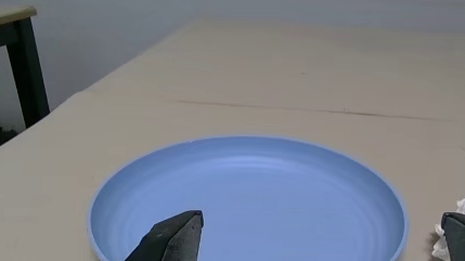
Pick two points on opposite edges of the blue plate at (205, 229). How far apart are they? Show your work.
Physical span ≈ 17.7 cm
Opposite edges: (89, 229), (407, 229)
Span in the image = 407 − 89 = 318 px
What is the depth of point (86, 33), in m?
1.322
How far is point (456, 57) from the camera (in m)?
0.773
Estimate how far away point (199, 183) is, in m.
0.314
